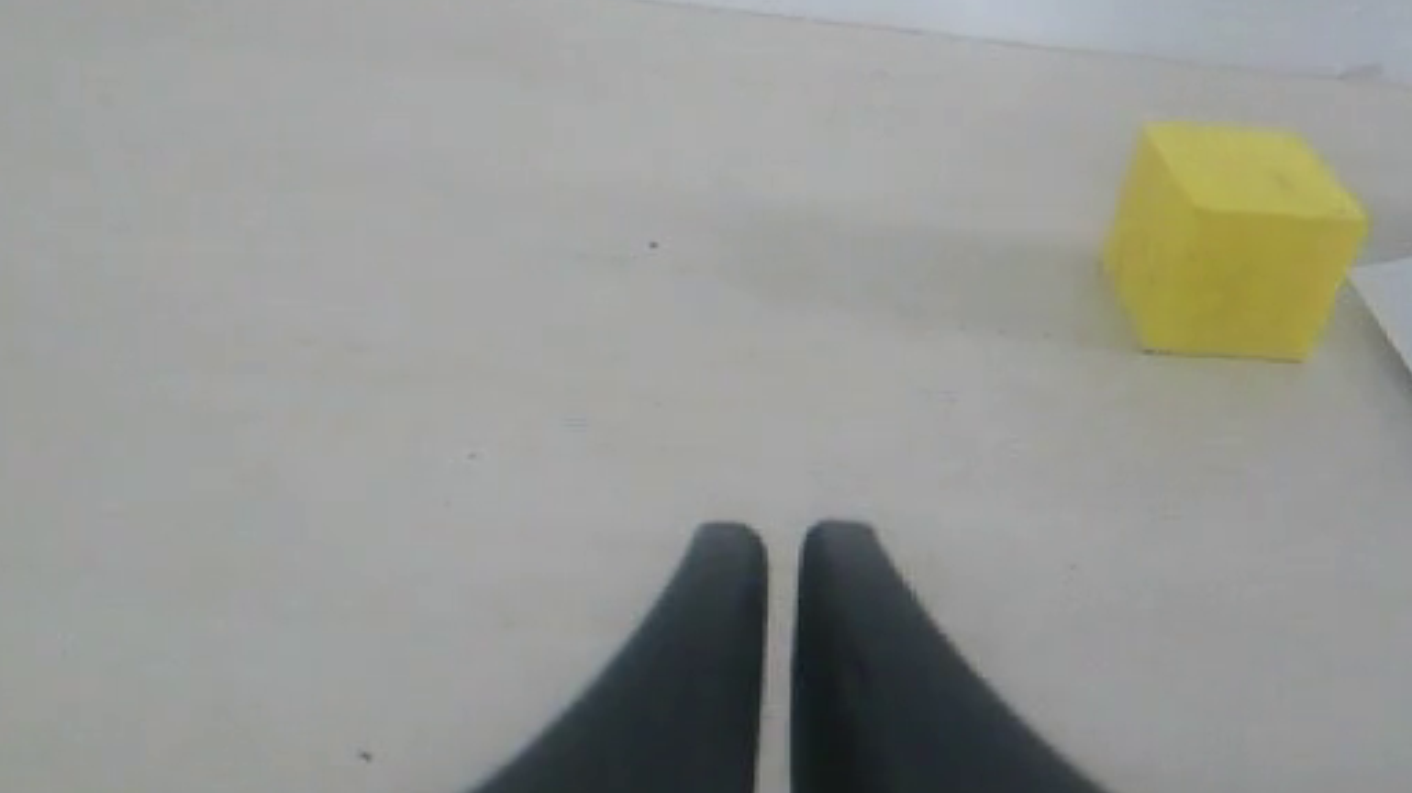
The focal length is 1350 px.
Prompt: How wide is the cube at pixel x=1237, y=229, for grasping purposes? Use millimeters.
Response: 86 mm wide.

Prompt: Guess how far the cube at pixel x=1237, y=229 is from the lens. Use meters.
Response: The cube at pixel x=1237, y=229 sits about 0.450 m away.

